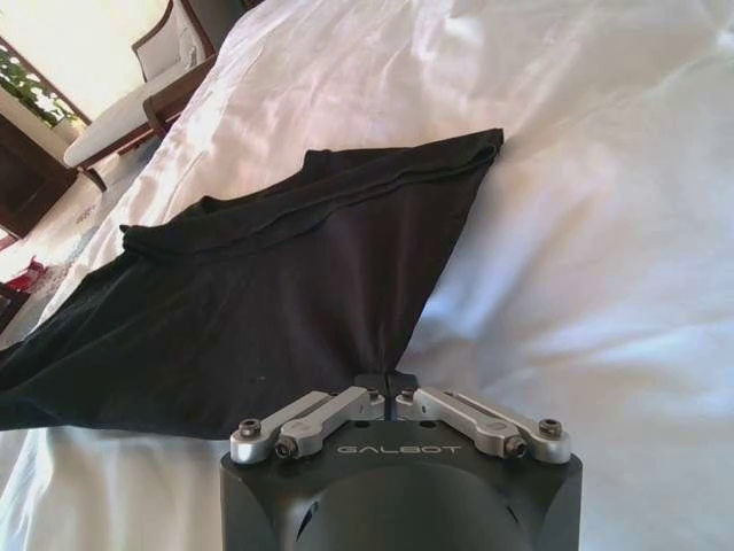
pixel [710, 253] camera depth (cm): 21.9
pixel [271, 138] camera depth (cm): 65.1
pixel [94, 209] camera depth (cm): 354.0
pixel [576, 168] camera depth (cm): 29.7
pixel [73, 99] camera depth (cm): 397.9
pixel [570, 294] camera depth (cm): 24.9
